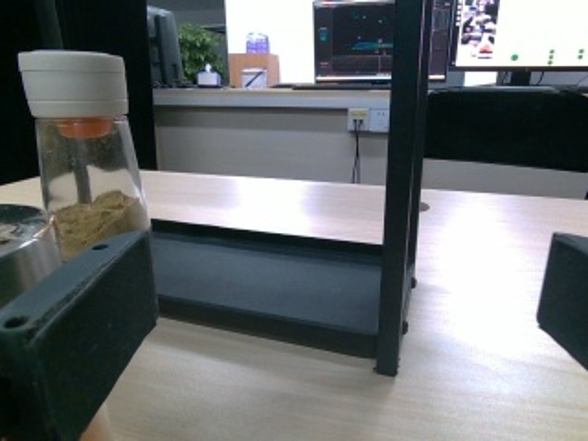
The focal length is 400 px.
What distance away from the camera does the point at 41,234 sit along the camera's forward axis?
121 millimetres

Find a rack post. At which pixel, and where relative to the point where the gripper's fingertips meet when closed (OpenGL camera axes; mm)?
(403,184), offset (36, 23, -66)

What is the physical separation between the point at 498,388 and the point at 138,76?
1.52m

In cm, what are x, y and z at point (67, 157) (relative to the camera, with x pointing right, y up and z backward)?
(-13.5, 3.8, -24.3)

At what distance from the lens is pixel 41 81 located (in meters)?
0.23

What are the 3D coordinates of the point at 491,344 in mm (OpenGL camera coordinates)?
(118, -74, -234)

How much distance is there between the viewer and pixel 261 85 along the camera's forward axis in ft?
6.32

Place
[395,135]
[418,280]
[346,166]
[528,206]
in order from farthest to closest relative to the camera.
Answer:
1. [346,166]
2. [528,206]
3. [418,280]
4. [395,135]

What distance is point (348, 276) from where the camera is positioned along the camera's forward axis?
12.19 inches

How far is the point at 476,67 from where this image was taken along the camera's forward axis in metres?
1.71

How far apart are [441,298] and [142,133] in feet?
4.73

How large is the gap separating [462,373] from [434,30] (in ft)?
6.28

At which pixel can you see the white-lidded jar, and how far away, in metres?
(85, 157), 0.245 metres

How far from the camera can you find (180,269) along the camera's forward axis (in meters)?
0.33

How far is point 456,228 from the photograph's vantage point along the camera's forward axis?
0.43m

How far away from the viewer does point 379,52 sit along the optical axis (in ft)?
6.20

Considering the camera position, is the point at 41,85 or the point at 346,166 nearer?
the point at 41,85

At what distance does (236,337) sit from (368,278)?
0.370 feet

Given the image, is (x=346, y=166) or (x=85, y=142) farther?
(x=346, y=166)
